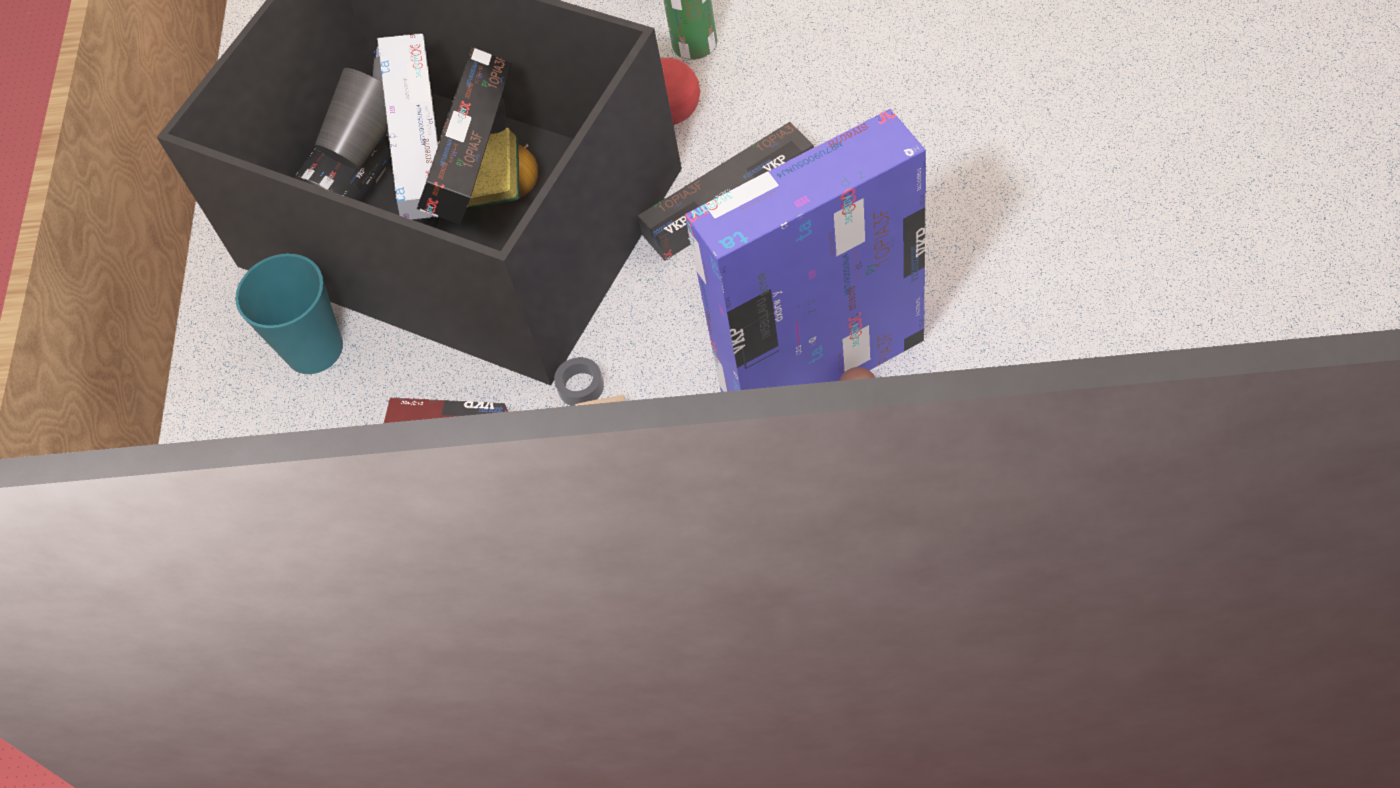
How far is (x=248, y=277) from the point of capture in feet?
5.298

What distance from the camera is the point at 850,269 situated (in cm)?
143.8

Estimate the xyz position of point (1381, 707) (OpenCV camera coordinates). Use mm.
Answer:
(589, 271, 1387)

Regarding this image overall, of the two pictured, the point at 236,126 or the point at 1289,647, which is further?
the point at 236,126

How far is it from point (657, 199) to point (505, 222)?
0.554 feet

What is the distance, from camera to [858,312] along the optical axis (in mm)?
1502

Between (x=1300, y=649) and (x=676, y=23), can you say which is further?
(x=676, y=23)

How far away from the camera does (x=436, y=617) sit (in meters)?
1.141

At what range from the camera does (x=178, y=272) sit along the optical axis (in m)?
1.960

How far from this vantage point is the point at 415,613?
113.3 cm

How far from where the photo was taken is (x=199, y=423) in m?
1.660

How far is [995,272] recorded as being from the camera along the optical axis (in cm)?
164.4

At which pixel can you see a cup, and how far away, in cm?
(353,119), 167.2 cm

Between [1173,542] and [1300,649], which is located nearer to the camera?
[1173,542]

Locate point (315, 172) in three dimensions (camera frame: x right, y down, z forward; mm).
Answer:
(-411, -237, 1715)

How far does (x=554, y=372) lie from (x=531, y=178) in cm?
23.4

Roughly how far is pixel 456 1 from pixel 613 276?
0.330 metres

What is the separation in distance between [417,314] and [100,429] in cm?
37.7
